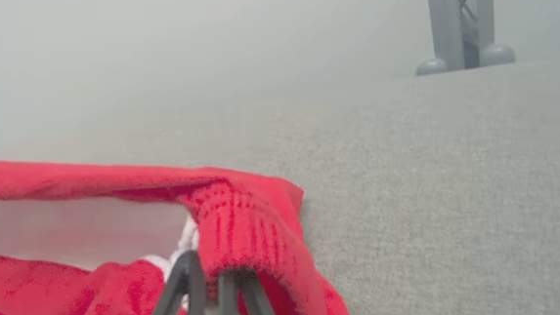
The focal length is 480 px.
How far back from the lens is the spot at pixel (287, 125)? (in cm) Reply in plain English.
The camera is 39.9 centimeters from the spot at pixel (287, 125).

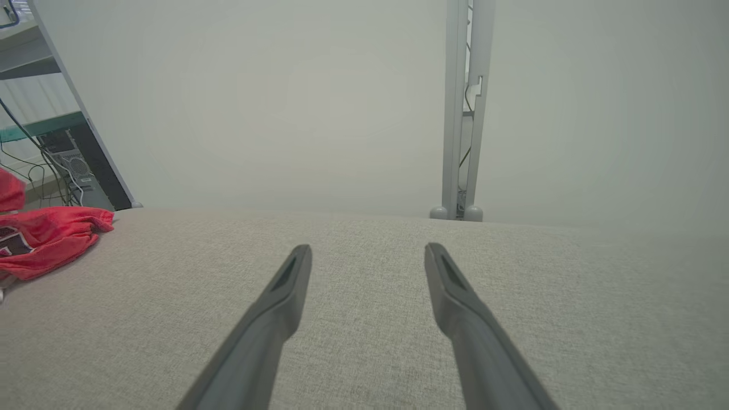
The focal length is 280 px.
How far back from the lens is the spot at pixel (115, 99)? (in cm) Reply in plain English.
The camera is 72.6 centimeters from the spot at pixel (115, 99).

